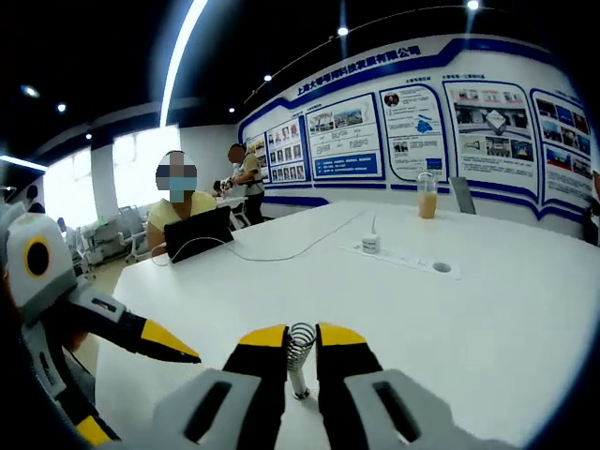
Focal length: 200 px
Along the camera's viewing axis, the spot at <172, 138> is 3.4 m out.
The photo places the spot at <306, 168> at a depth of 3.0 m.
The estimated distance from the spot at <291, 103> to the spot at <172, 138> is 2.9 m.
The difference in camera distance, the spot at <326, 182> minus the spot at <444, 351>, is 2.6 m.
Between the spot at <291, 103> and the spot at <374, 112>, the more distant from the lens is the spot at <291, 103>.
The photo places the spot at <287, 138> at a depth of 3.1 m.
